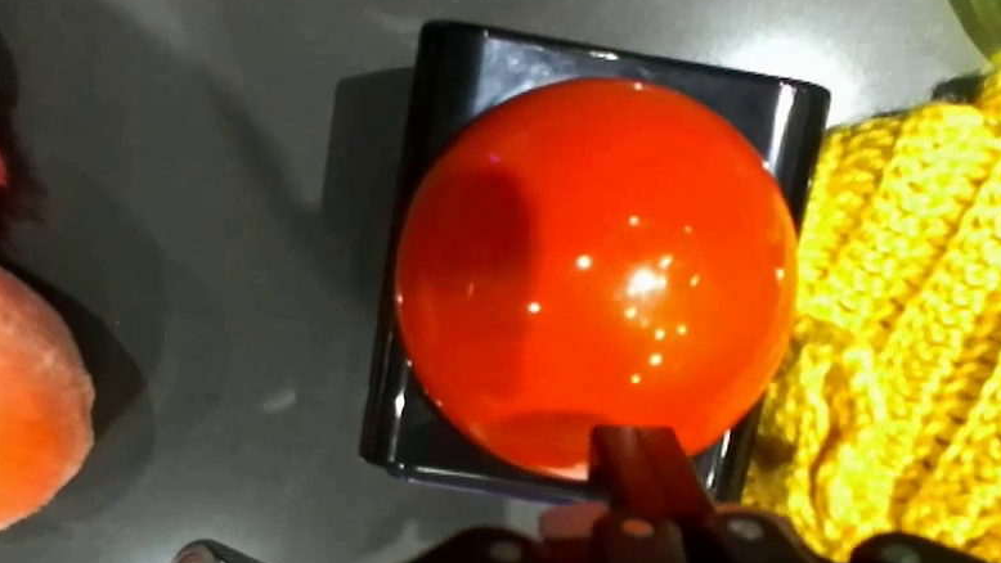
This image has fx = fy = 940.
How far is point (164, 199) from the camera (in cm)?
29.5
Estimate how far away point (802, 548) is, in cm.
12.6
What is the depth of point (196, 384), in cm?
30.8
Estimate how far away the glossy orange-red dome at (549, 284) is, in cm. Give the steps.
Physical size ≈ 8.3 cm
Edge pixels: (397, 317), (793, 233)
Size in the image = √((793 - 397)² + (317 - 233)²) = 405 px
Depth = focal length × physical size / size in the image = 940 × 8.3 / 405 = 19.3 cm
